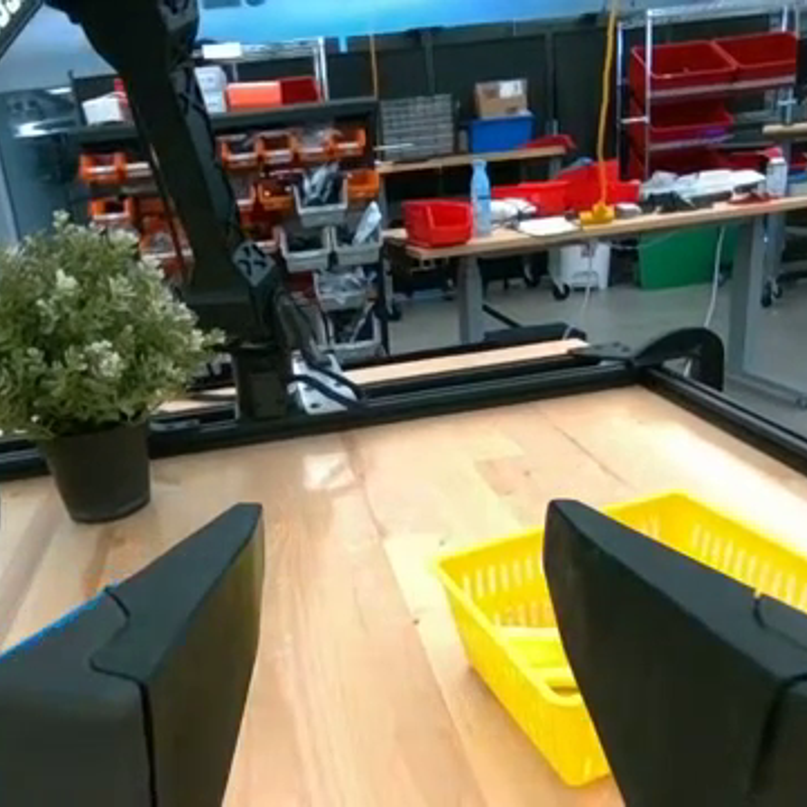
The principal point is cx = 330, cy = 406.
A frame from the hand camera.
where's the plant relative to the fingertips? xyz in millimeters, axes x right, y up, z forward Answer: [-183, 60, 376]
